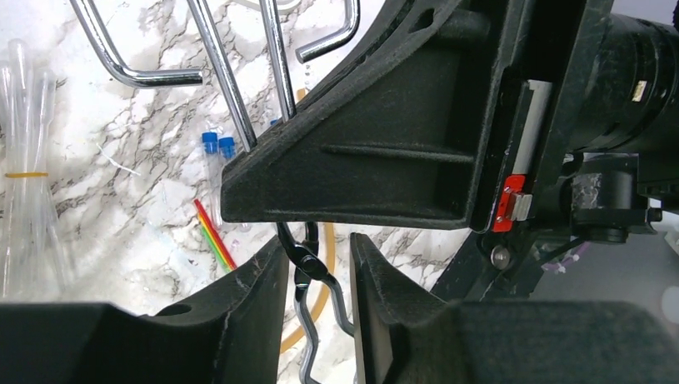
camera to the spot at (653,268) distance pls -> 58.4 centimetres
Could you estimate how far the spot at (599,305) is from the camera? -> 3.5 centimetres
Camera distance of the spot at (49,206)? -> 26.5 centimetres
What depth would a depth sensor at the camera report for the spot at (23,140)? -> 26.1 centimetres
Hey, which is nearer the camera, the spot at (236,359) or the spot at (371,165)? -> The spot at (236,359)
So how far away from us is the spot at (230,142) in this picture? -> 31.3 centimetres
